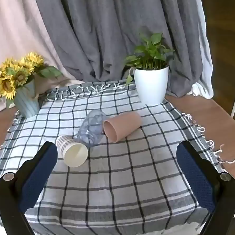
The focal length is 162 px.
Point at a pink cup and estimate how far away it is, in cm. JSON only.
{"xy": [120, 125], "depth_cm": 46.9}
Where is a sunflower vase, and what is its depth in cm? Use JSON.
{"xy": [26, 102], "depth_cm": 63.6}
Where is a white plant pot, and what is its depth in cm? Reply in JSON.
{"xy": [151, 85], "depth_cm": 59.5}
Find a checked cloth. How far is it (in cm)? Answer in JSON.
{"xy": [114, 180], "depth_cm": 36.8}
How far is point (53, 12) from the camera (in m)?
0.581
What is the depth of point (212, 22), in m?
0.508
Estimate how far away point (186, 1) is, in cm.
48.5
